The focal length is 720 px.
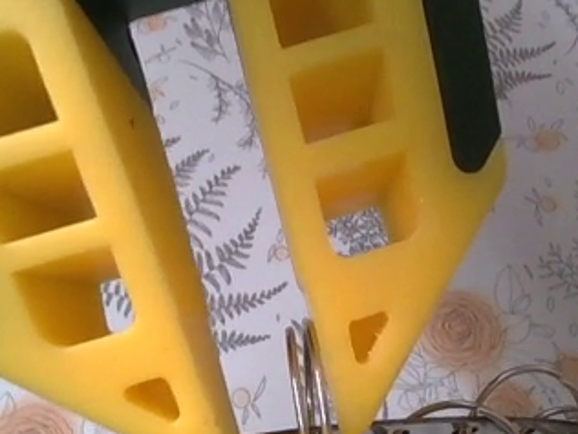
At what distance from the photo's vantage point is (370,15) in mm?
76

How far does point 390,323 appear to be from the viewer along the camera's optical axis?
83mm

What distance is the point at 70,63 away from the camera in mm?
74

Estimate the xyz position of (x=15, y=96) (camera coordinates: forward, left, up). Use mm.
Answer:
(83, 31, 14)

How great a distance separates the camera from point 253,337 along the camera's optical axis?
0.327 meters

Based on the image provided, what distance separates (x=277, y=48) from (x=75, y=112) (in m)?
0.022

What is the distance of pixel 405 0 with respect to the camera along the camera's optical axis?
75 millimetres

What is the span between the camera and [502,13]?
1.449 ft

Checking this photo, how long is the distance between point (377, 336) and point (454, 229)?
0.015 meters

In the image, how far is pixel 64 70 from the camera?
7.4 cm

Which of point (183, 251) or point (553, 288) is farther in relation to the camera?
point (553, 288)

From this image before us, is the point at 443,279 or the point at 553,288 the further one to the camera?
the point at 553,288

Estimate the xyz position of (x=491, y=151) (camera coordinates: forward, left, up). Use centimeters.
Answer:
(8.0, -2.3, 0.7)

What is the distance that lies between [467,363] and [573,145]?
146 millimetres

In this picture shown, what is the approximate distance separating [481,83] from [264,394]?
0.254m

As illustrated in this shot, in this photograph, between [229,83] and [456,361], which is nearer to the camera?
[456,361]

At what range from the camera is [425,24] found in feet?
0.250
